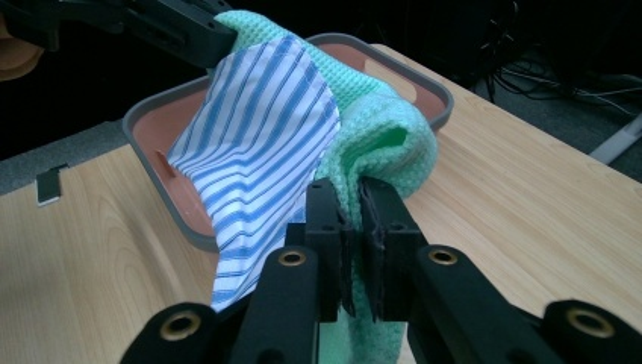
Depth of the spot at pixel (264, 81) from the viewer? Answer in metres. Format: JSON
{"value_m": 0.134}

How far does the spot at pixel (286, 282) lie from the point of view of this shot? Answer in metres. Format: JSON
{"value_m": 0.061}

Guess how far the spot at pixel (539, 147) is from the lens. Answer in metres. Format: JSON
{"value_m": 0.394}

